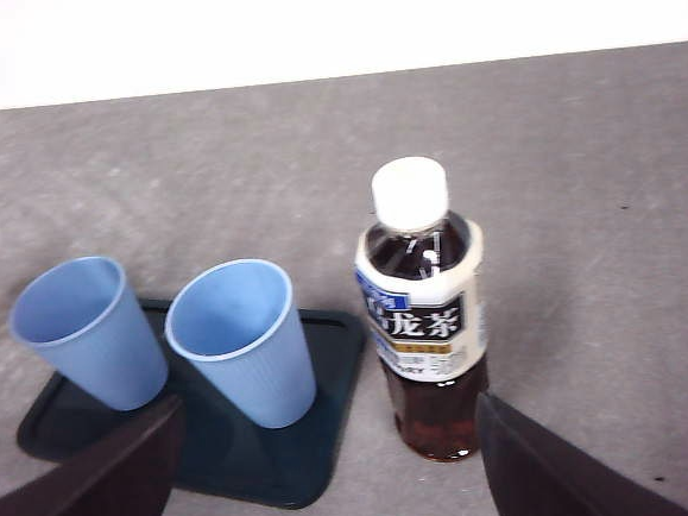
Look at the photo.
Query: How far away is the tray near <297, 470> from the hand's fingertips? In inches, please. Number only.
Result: 10.2
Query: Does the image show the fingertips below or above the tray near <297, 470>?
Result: above
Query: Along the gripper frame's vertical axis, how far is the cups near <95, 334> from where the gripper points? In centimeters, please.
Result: down by 8.8
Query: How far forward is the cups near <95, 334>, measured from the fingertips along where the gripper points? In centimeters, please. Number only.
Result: 21.5
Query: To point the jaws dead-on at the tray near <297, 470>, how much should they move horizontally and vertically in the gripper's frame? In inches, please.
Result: left by 0.9; down by 7.0
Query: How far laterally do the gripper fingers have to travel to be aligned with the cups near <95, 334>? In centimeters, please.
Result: left by 15.5
